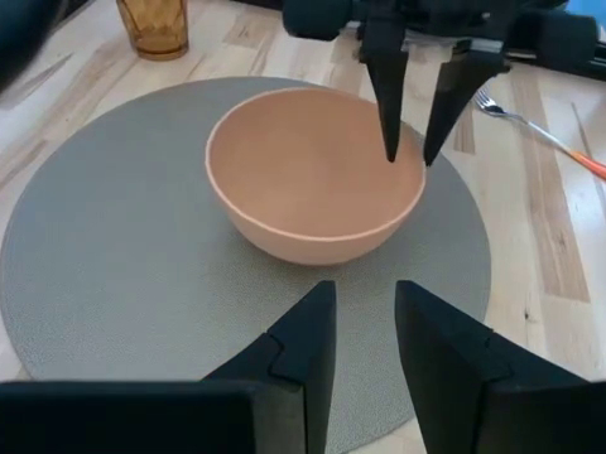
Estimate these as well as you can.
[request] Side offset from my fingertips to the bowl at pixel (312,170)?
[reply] Roughly 2.7 cm left for the bowl at pixel (312,170).
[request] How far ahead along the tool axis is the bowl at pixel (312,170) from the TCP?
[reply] Around 24.1 cm forward.
